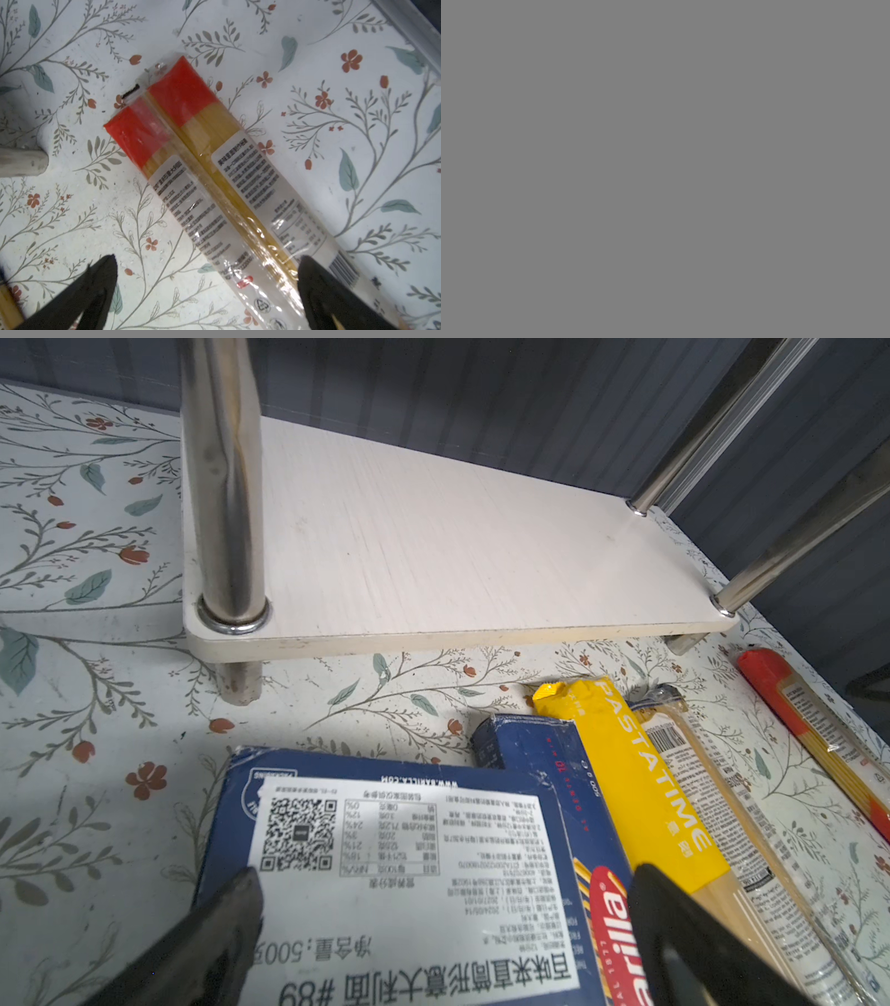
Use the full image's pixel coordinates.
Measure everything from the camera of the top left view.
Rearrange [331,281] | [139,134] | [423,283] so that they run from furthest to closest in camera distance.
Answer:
[423,283] > [139,134] > [331,281]

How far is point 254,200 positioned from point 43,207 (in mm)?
201

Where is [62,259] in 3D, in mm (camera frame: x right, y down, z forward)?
(-152, 86, 169)

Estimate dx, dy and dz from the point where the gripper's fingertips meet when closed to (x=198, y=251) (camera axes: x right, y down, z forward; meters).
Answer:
(-0.012, 0.023, 0.069)

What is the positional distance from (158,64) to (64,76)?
0.314 feet

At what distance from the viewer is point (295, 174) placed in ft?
0.522

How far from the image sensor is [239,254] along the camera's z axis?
0.432ft

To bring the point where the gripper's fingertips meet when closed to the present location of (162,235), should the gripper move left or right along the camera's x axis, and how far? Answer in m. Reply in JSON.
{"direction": "left", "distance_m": 0.045}

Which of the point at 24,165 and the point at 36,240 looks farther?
the point at 36,240

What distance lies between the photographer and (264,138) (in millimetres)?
160

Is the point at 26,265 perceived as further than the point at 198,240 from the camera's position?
Yes

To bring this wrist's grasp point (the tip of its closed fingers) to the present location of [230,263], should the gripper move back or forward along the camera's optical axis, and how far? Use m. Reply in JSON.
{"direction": "forward", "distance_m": 0.038}

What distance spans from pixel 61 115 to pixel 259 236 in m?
0.205

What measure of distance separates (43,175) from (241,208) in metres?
0.193

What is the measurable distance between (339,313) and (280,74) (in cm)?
15.0

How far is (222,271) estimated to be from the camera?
135mm

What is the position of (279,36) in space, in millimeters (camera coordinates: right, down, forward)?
(49, -102, 159)

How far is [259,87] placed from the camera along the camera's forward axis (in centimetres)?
16.0

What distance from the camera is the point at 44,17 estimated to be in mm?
169

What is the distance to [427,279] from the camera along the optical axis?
0.504 ft

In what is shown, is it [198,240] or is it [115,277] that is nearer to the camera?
[115,277]

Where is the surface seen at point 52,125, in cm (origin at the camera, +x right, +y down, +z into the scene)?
(-16.4, -3.6, 16.9)

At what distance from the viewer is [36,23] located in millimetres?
169

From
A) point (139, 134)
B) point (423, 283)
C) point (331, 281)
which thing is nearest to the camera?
point (331, 281)

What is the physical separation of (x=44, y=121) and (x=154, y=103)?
0.429 feet

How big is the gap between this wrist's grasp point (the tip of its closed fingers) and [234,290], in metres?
0.058

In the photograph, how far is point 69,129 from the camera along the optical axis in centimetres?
16.8
